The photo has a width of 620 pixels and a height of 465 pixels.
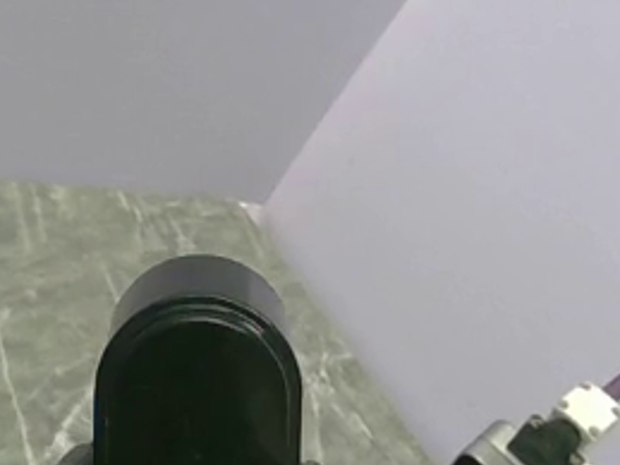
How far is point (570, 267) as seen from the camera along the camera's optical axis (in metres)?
0.817

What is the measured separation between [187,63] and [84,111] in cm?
10.0

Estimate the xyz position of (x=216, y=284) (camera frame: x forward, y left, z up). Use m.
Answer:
(0.122, 0.012, -0.007)

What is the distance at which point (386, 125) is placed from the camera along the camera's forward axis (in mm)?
949

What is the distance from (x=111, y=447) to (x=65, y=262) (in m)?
0.668

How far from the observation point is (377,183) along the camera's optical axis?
0.952m

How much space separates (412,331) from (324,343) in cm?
8.9

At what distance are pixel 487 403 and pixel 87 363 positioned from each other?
379 millimetres

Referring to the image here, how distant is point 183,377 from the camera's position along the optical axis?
0.377 feet

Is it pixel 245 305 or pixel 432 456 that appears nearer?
pixel 245 305

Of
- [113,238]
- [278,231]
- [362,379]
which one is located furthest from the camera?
[278,231]

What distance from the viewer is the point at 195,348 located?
0.376 ft

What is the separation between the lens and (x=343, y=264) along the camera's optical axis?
3.199 ft

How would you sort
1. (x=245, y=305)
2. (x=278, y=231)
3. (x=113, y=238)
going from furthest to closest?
(x=278, y=231) > (x=113, y=238) > (x=245, y=305)

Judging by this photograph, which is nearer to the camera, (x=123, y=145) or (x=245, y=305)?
(x=245, y=305)

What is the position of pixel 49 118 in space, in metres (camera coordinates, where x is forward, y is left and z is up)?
(0.783, 0.217, 0.093)

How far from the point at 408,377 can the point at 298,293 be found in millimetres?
137

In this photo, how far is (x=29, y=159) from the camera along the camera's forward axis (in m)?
0.801

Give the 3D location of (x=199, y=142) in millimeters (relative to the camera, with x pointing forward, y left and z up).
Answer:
(915, 107, 84)

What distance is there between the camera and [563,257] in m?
0.823

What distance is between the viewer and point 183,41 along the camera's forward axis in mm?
812

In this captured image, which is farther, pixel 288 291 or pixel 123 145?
pixel 288 291

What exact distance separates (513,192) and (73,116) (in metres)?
0.389
